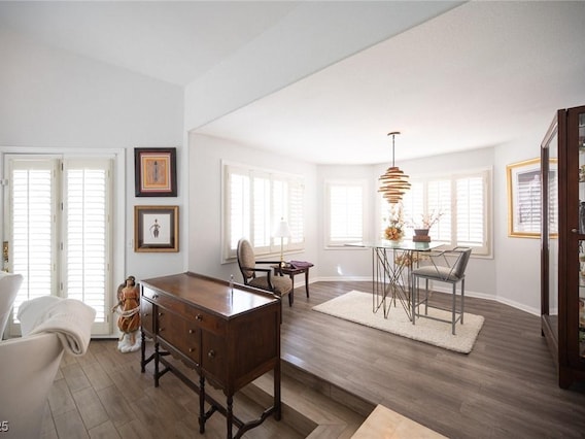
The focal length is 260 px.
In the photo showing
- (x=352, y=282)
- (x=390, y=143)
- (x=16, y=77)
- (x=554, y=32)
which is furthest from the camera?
(x=352, y=282)

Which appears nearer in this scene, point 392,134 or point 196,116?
point 196,116

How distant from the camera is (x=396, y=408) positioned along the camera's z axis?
183 centimetres

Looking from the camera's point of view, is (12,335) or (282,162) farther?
(282,162)

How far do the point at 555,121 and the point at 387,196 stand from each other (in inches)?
64.0

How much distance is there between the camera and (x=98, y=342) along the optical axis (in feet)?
9.63

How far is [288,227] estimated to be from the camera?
445 centimetres

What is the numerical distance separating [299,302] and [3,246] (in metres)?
3.68

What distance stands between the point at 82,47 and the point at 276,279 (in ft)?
11.4

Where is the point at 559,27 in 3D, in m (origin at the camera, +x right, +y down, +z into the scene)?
(1.60, -1.16, 1.63)

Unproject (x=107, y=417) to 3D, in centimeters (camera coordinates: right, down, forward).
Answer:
(-139, 149, 187)

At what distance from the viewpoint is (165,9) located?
1.97 m

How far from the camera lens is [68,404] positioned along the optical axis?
2.00 metres

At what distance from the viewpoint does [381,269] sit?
5.36 metres

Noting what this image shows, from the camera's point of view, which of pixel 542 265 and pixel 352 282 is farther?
pixel 352 282

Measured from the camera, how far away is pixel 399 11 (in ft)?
4.95

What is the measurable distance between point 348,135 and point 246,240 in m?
2.00

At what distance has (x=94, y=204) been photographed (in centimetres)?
288

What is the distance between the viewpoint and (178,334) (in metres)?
2.03

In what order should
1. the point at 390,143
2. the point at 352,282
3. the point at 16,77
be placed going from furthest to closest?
the point at 352,282, the point at 390,143, the point at 16,77

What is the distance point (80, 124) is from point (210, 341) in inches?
115

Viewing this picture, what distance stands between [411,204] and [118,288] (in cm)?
486

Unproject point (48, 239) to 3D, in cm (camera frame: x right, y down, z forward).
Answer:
(-278, 23, 280)
